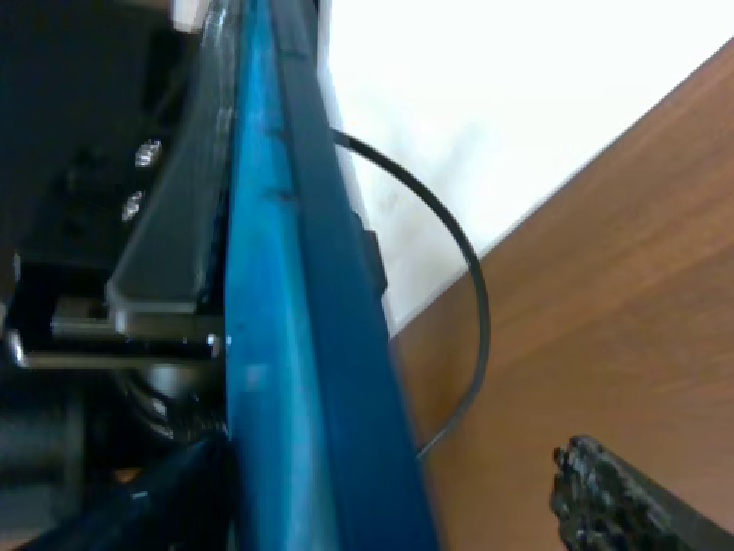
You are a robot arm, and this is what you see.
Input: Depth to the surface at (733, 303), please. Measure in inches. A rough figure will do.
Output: 14 inches
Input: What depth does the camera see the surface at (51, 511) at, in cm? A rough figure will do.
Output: 18 centimetres
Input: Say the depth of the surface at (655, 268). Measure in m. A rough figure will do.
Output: 0.41 metres
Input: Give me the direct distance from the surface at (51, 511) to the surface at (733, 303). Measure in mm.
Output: 420 millimetres
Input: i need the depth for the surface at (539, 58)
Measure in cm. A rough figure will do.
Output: 38 centimetres
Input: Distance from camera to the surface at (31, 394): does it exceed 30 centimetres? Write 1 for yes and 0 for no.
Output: 0
